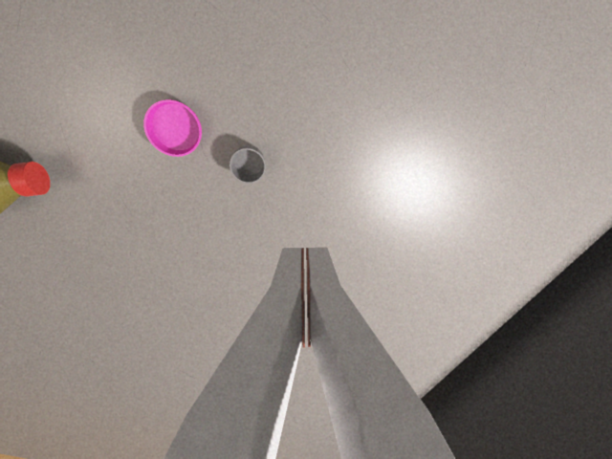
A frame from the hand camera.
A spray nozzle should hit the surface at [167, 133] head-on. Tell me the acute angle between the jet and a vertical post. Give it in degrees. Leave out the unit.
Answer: 0
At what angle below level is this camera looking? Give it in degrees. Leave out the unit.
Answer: 63
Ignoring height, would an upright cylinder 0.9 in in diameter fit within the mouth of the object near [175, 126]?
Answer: yes
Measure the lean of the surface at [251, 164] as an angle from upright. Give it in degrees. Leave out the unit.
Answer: 90
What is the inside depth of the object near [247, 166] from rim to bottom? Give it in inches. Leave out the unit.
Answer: 0.9
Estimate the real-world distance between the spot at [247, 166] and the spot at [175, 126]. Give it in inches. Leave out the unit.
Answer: 3.1
